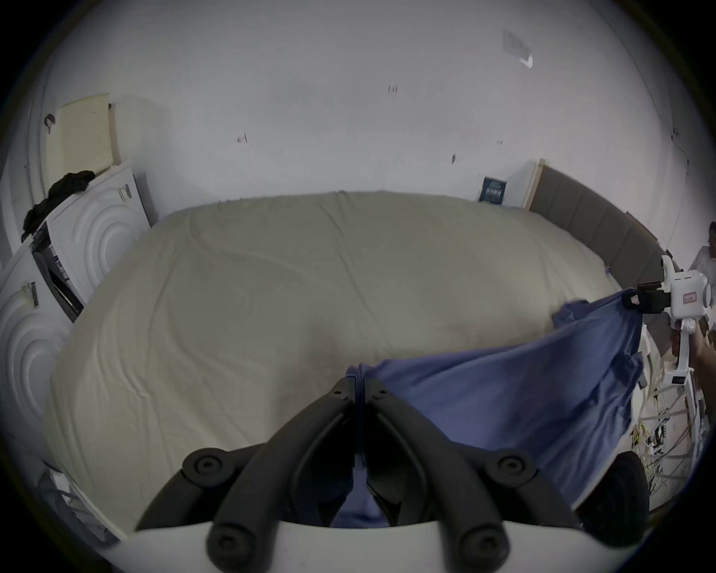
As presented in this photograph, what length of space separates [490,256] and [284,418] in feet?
1.997

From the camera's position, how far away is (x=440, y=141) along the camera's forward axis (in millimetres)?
807

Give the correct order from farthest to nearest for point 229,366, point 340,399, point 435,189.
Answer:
point 435,189 → point 229,366 → point 340,399

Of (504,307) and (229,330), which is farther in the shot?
(504,307)

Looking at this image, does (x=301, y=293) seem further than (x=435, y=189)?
No

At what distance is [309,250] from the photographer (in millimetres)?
485

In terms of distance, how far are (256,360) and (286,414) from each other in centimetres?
9.3

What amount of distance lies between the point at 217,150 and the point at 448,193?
3.831 ft

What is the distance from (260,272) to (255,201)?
1.681 feet

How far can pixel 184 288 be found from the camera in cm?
37.0

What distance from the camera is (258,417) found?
0.713 ft

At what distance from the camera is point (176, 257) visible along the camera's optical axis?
0.452 metres

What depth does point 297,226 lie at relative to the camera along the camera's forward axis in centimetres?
57.7

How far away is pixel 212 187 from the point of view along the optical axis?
80.9 cm

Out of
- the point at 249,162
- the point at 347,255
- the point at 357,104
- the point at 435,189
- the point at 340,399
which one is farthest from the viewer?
the point at 435,189

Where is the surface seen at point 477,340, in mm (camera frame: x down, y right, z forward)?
(91, 202, 317)

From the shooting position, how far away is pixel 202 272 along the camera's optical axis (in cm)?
41.1

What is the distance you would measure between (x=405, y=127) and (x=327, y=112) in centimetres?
34.5

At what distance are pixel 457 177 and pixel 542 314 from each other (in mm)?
863

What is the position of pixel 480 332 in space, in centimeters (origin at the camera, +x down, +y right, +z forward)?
(7.9, 21.7, 33.1)

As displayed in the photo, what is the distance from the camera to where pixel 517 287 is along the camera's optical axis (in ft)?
1.396

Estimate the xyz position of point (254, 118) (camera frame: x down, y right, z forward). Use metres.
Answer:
(-0.726, -0.447, 0.646)

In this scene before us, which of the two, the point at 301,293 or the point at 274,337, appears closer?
the point at 274,337
